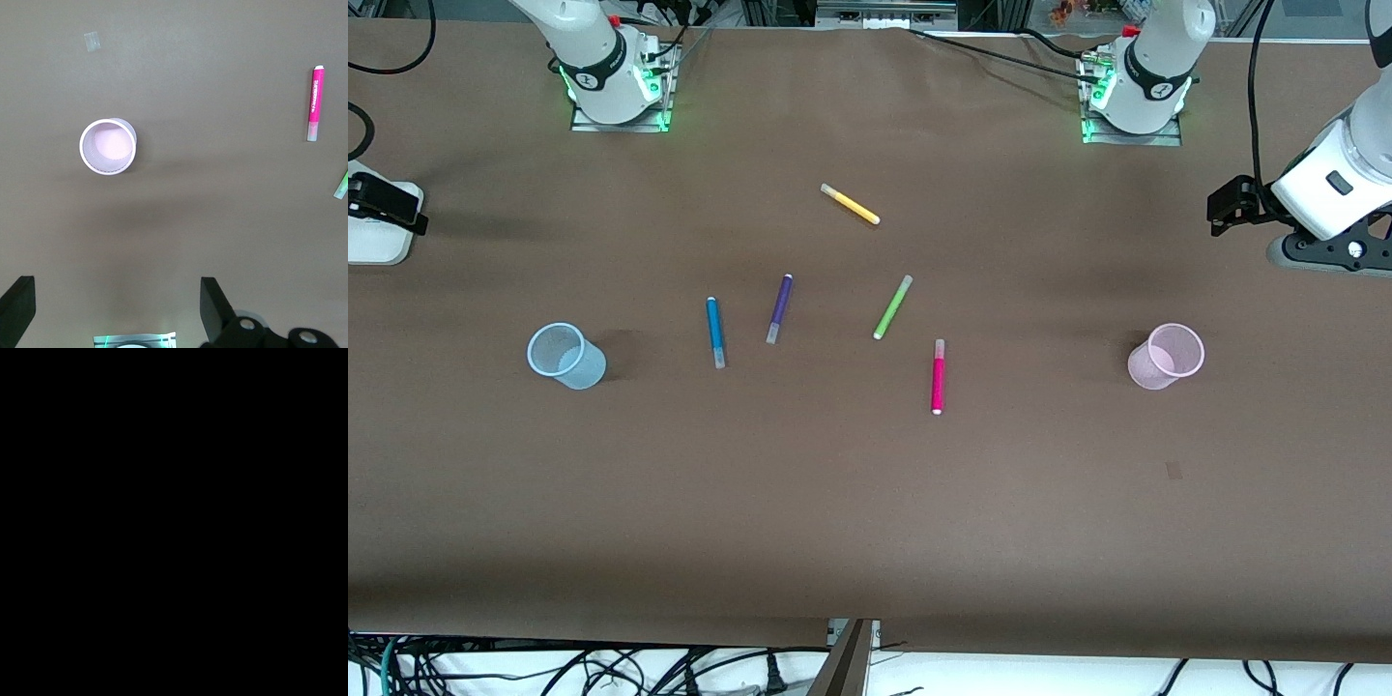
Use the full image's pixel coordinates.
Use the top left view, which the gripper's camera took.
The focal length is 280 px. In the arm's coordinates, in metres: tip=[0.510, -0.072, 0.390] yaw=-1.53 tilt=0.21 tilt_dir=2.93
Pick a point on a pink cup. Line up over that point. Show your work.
Pink cup: at (109, 147)
Going straight down, the gripper lands at: (141, 151)
Offset right in the picture ≈ -0.062 m
Offset up in the picture ≈ 0.009 m
Picture right, in the arm's axes = (cos(yaw), sin(yaw)) = (cos(-1.53), sin(-1.53)) = (0.041, -0.999)
Picture up, in the arm's axes = (-sin(yaw), cos(yaw)) = (0.999, 0.041)
Move = offset right * picture right + offset up * picture up = -0.062 * (0.041, -0.999) + 0.009 * (0.999, 0.041) = (0.006, 0.062) m
Target = tip + move = (0.510, -0.072) + (0.006, 0.062) = (0.516, -0.010) m
Distance to move = sqrt(0.006^2 + 0.062^2) = 0.062 m
Lined up already (within 0.02 m)? 0.062 >= 0.02, so no
